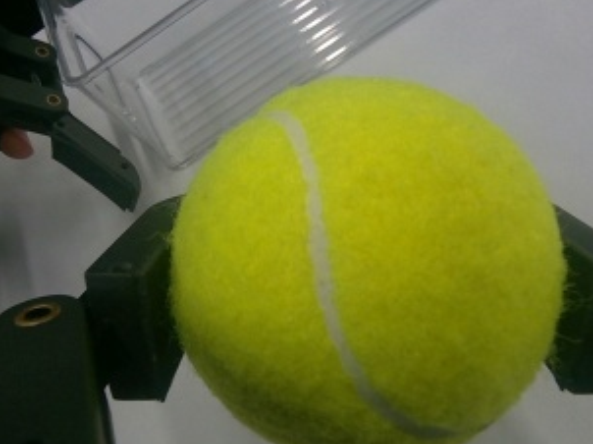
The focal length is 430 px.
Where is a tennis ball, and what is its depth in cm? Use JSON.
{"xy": [368, 264], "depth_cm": 5.7}
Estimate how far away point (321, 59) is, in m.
0.238
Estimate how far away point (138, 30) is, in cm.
30.7
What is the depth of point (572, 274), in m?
0.079
